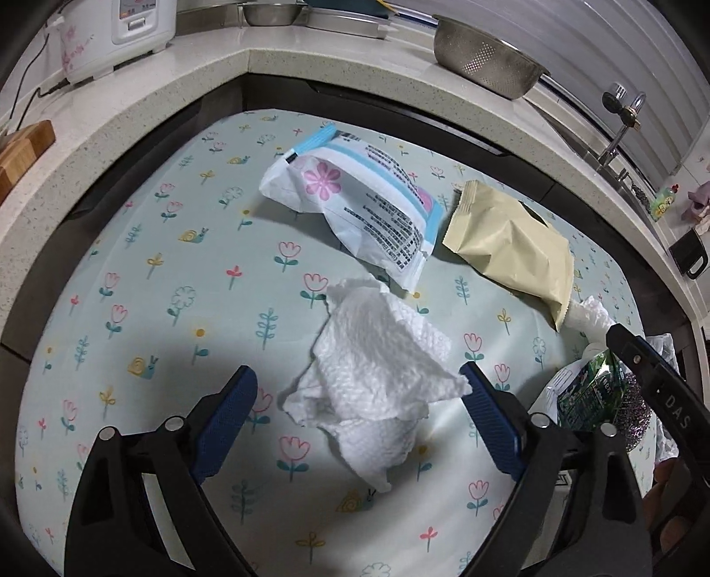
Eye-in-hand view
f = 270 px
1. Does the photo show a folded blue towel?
No
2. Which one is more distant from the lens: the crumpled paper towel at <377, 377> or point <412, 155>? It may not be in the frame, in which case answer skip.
Point <412, 155> is the farther one.
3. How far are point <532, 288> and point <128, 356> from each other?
280 millimeters or so.
